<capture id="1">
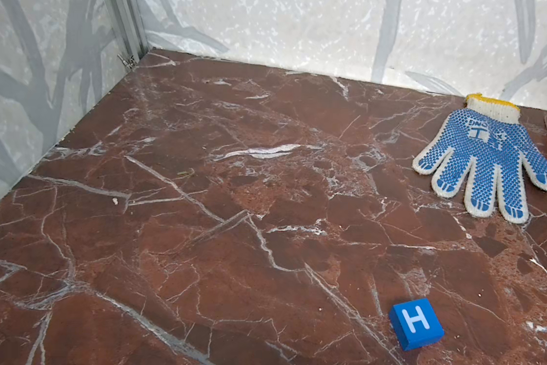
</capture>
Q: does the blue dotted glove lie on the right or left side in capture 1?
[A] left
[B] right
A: B
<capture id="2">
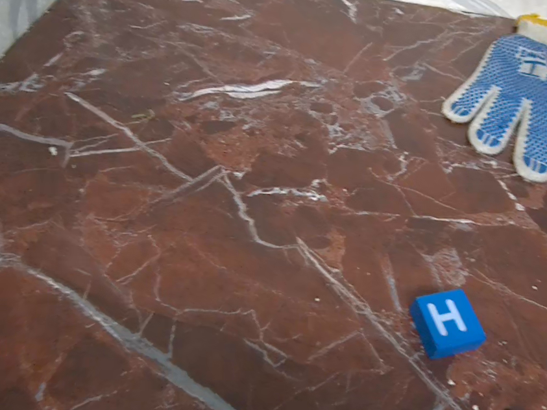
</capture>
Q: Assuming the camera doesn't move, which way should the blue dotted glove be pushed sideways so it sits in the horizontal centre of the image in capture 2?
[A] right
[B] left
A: B
